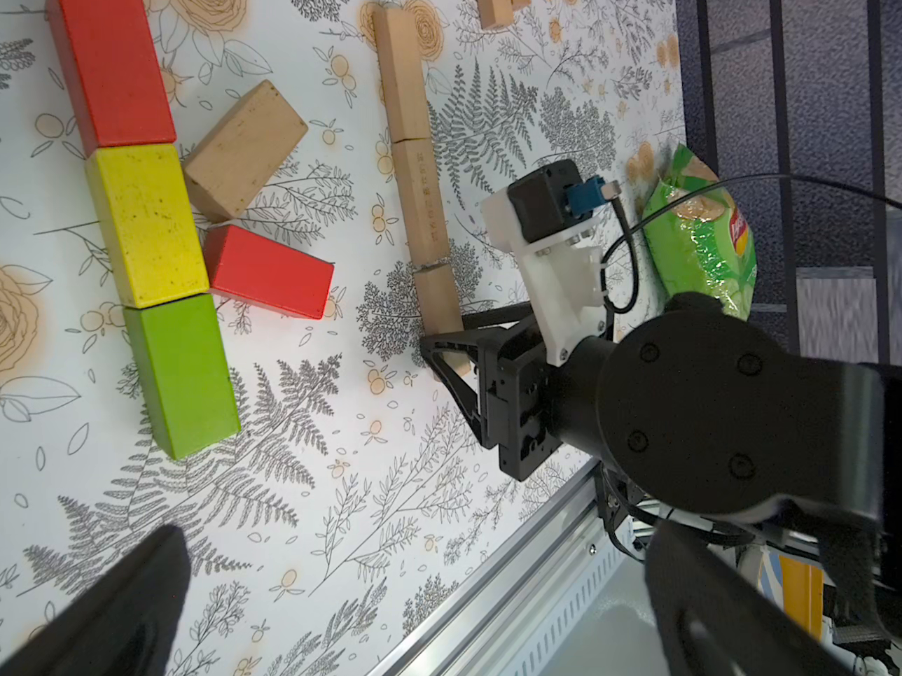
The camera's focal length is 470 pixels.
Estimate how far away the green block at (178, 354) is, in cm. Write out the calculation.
Real span ~ 6.0 cm
Edge pixels: (167, 303), (199, 449)
Span in the image = sqrt((199 - 167)**2 + (449 - 303)**2) = 149 px
Distance = focal length * real span / span in the image = 470 * 6.0 / 149 = 18.9 cm
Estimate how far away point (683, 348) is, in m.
0.15
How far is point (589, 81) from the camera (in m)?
0.48
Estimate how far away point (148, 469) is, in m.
0.21
